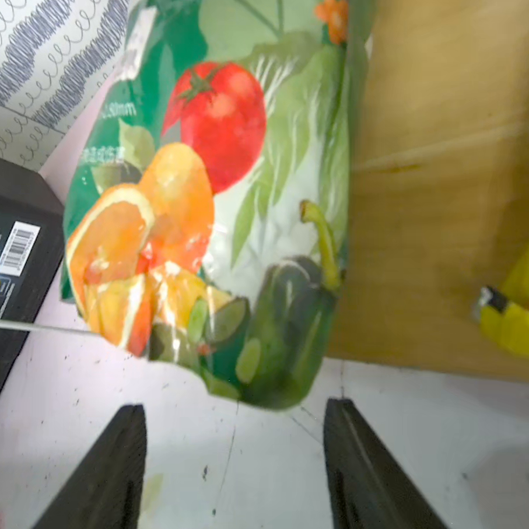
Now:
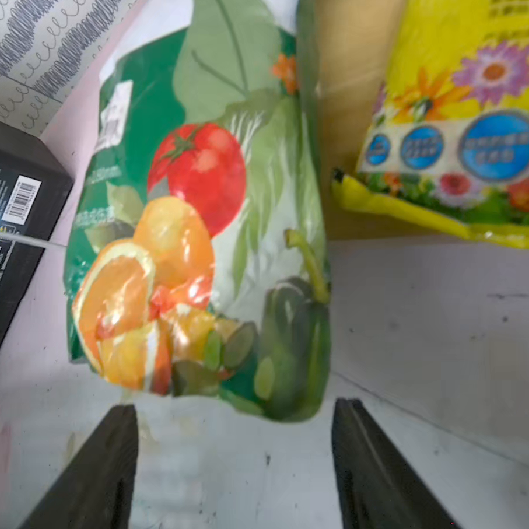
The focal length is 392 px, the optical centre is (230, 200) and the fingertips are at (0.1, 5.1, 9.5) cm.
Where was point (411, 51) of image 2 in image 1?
out of view
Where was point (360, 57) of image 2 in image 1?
[449, 115]
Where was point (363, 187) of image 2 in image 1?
out of view
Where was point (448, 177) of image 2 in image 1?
out of view
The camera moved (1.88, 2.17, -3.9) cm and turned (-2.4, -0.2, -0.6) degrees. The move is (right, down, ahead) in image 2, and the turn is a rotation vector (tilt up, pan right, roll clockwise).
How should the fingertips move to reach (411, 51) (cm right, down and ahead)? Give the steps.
In image 1: out of view, so can't triangulate
Estimated depth ≈ 10.3 cm
Right of the camera ≈ 4.8 cm
Down from the camera ≈ -3.6 cm
Offset = (right, down, depth) − fingertips = (4.8, -3.6, 10.3) − (0.1, 5.1, 9.5) = (4.7, -8.7, 0.8) cm
Would the fingertips close on that exact spot? no
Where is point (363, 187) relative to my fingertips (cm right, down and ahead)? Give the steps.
In image 1: out of view, so can't triangulate
Estimated depth ≈ 10.7 cm
Right of the camera = (x − centre x) × depth ÷ focal length = (363 − 230) × 10.7 ÷ 392 = 3.6 cm
Down from the camera = (y − centre y) × depth ÷ focal length = (187 − 200) × 10.7 ÷ 392 = -0.4 cm
Offset = (right, down, depth) − fingertips = (3.6, -0.4, 10.7) − (0.1, 5.1, 9.5) = (3.5, -5.5, 1.2) cm
Would the fingertips close on that exact spot? no
